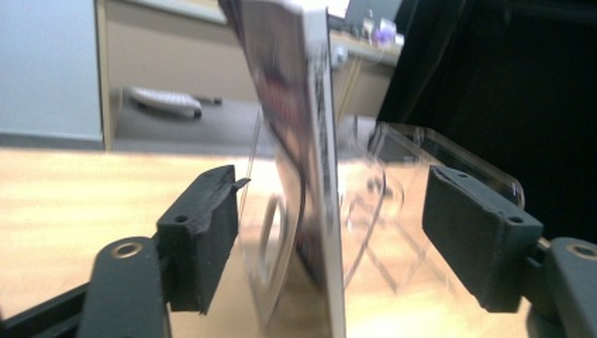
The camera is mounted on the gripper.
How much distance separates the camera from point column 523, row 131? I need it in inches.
about 49.7 inches
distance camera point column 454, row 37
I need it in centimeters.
about 138.5 centimeters
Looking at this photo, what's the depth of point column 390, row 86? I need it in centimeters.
about 163.4 centimeters
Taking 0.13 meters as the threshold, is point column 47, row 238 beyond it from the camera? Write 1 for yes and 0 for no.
1
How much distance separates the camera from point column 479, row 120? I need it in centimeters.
about 142.6 centimeters
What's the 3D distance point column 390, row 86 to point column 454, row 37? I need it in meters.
about 0.367 meters
